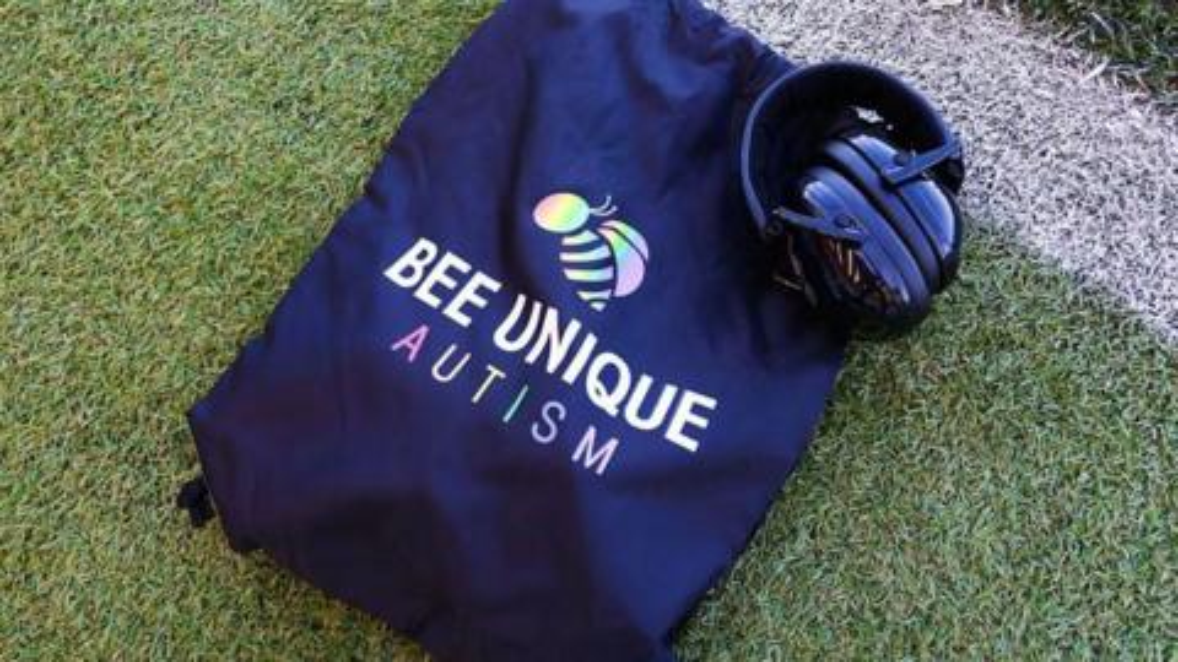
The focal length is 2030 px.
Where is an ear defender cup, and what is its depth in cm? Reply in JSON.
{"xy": [870, 256], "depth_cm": 111.7}
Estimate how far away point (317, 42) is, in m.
1.310
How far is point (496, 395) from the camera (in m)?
1.132
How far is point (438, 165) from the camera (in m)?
1.207
